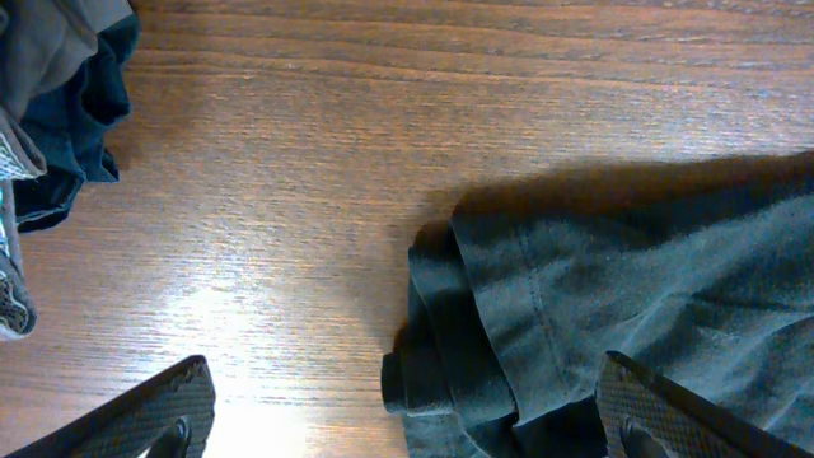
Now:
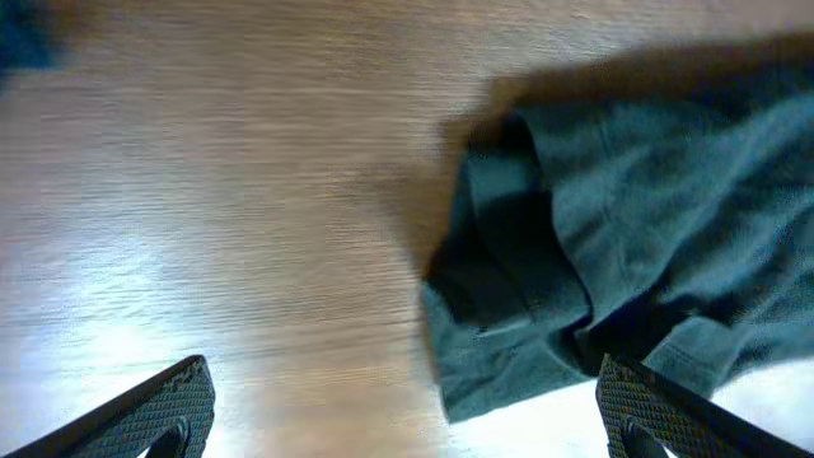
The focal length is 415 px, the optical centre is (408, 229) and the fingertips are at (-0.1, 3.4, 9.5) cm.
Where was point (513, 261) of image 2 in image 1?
[445, 350]
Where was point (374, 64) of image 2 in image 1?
[330, 180]
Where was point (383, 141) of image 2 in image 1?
[343, 238]
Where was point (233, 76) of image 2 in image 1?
[228, 188]
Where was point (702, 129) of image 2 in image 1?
[623, 247]
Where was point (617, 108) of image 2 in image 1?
[539, 224]
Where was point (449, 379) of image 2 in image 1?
[418, 452]
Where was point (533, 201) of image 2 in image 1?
[469, 298]
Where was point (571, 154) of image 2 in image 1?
[492, 263]
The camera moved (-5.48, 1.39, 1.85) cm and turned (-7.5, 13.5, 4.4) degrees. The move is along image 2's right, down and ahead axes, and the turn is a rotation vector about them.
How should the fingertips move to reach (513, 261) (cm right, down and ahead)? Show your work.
Match in image 1: (445, 350)
Lens distortion: small
Without the rotation = (445, 350) rotated by (7.5, -13.5, -4.4) degrees = (354, 294)
Shift in x = 354 - 513 = -159 px
Pixels from centre = 354 - 408 = -54 px
Depth = (focal length * move right - pixels from centre * move ahead) / shift = (415 * (-5.48) - (-54) * 1.85) / (-159) = (-2274.2 - (-99.9)) / (-159) = -2174.3 / (-159) = 13.7 cm
Right of the camera = (x - centre x) * depth / focal length = (513 - 408) * 13.7 / 415 = 3.5 cm
Down from the camera = (y - centre y) * depth / focal length = (261 - 229) * 13.7 / 415 = 1.1 cm
From the fingertips = (right, down, depth) - fingertips = (3.5, 1.1, 13.7) - (-0.1, 3.4, 9.5) = (3.6, -2.3, 4.2) cm
Between the fingers? no
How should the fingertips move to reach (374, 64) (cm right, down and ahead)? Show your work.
Match in image 1: (330, 180)
Lens distortion: small
Without the rotation = (330, 180) rotated by (7.5, -13.5, -4.4) degrees = (212, 128)
Shift in x = 212 - 374 = -162 px
Pixels from centre = 212 - 408 = -196 px
Depth = (focal length * move right - pixels from centre * move ahead) / shift = (415 * (-5.48) - (-196) * 1.85) / (-162) = (-2274.2 - (-362.6)) / (-162) = -1911.6 / (-162) = 11.8 cm
Right of the camera = (x - centre x) * depth / focal length = (374 - 408) * 11.8 / 415 = -1.0 cm
Down from the camera = (y - centre y) * depth / focal length = (64 - 229) * 11.8 / 415 = -4.7 cm
From the fingertips = (right, down, depth) - fingertips = (-1.0, -4.7, 11.8) - (-0.1, 3.4, 9.5) = (-0.9, -8.1, 2.3) cm
Between the fingers? no
